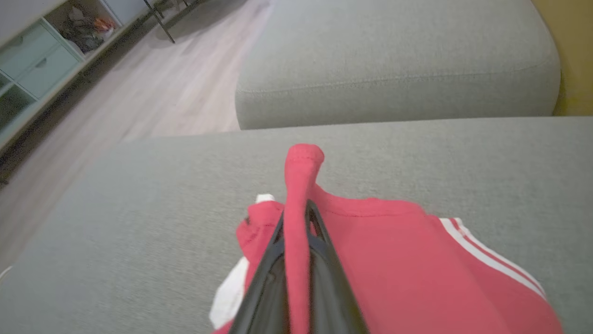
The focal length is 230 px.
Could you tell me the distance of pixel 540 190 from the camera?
17.5cm

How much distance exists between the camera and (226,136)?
0.33 meters

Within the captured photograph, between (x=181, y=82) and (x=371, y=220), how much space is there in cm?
139.4

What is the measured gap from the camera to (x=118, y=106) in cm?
136.6

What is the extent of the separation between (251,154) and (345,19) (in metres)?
0.37

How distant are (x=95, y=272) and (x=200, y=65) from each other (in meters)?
1.32

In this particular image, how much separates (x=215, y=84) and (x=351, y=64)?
0.93 m

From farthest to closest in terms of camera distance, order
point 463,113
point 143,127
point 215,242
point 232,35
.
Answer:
point 232,35
point 143,127
point 463,113
point 215,242

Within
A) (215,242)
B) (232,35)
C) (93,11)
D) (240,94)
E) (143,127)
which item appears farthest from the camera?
(93,11)

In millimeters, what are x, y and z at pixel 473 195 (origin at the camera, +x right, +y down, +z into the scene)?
(142, 23, 185)

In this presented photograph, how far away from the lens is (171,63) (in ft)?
4.81

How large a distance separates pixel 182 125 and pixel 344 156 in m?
1.01

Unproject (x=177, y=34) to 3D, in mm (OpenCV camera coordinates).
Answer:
(-899, -1002, 1742)

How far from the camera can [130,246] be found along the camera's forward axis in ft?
0.84

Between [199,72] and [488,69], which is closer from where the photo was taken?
[488,69]

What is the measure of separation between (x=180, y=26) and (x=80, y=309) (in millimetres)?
2167

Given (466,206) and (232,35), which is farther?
(232,35)

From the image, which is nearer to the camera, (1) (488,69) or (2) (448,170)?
(2) (448,170)

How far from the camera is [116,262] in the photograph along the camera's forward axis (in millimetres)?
248

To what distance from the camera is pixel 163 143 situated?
373 millimetres

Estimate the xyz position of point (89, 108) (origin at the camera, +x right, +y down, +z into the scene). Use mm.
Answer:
(-1371, -388, 1502)

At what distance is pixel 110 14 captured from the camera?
170.4 centimetres

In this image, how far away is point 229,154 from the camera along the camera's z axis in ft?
0.99
